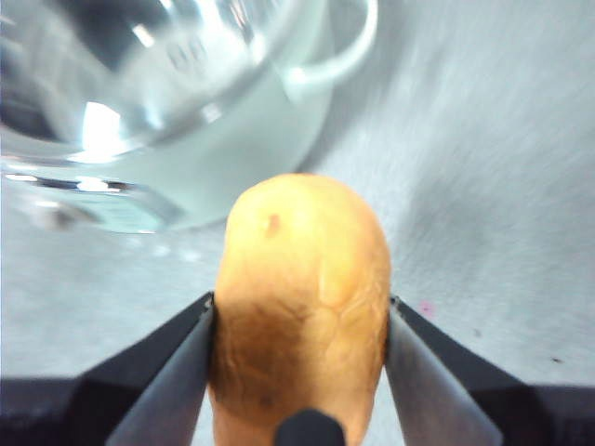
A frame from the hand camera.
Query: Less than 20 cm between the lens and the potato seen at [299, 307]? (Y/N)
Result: Y.
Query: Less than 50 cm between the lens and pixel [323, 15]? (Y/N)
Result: Y.
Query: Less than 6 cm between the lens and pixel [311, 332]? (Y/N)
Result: N.
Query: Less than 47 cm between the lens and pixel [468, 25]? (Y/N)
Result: Y.
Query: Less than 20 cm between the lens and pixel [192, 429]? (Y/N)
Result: Y.
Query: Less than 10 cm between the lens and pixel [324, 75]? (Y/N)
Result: N.
